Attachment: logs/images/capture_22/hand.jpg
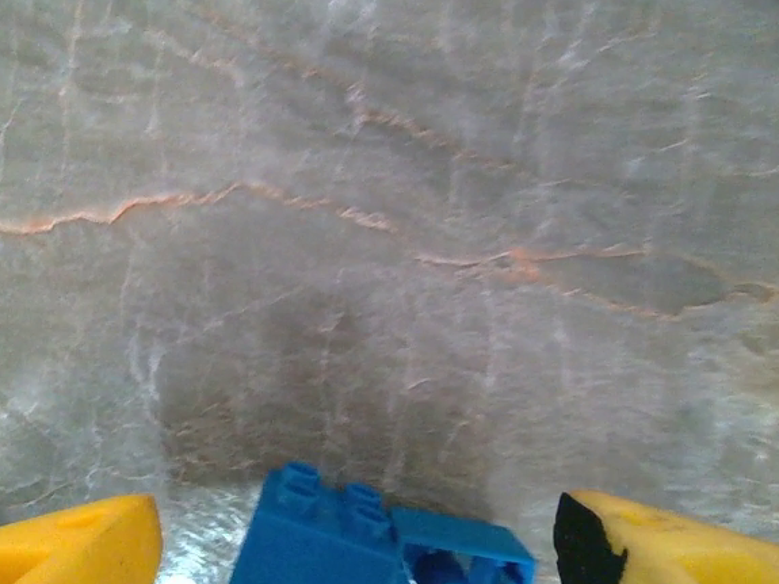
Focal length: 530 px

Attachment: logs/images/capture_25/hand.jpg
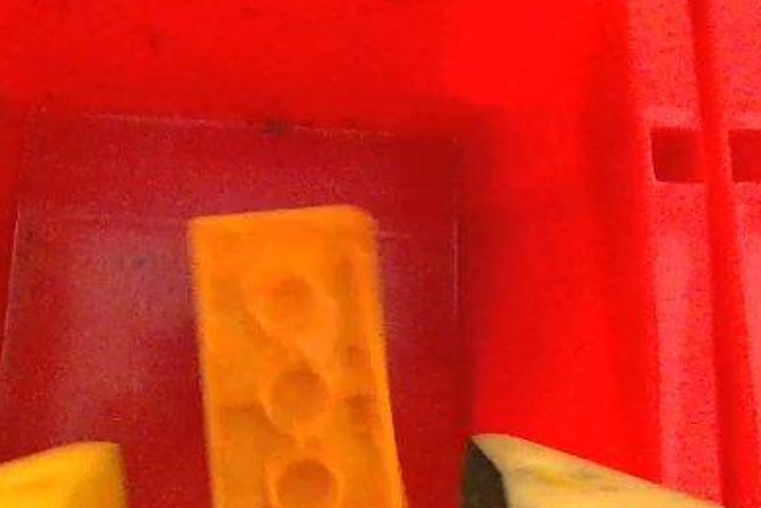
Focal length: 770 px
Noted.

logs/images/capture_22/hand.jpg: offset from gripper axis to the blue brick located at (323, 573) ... 0.005 m left, then 0.018 m down
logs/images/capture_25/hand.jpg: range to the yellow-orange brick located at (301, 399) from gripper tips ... 0.025 m
